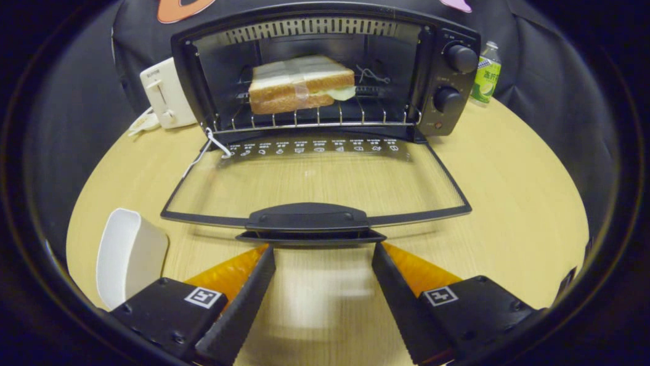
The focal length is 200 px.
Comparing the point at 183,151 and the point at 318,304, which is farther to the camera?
the point at 183,151

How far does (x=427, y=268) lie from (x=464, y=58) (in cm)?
21.5

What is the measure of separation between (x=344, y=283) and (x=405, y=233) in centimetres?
7.3

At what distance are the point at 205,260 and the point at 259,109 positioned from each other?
175 mm

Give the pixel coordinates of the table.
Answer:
(515, 191)

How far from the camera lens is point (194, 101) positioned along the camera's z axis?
17.9 cm

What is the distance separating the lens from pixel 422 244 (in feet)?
0.501

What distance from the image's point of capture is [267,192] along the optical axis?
0.191m

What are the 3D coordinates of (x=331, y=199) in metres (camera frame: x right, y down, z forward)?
(0.006, 0.018, 0.183)

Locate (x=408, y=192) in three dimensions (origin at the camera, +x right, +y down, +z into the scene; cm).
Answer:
(8.2, 1.2, 18.3)

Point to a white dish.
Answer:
[131,257]

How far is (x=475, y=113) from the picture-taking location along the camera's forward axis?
11.97 inches

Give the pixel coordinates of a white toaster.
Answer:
(164, 93)

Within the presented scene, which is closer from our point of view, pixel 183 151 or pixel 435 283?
pixel 435 283

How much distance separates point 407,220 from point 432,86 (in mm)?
162

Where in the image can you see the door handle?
(307,218)

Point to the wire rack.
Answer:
[318,118]

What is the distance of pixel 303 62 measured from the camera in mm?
205

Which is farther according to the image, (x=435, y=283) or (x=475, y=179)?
(x=475, y=179)

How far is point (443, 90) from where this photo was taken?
0.162 m

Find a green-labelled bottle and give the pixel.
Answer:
(486,74)

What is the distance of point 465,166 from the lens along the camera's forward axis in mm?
211

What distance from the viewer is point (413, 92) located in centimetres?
18.2
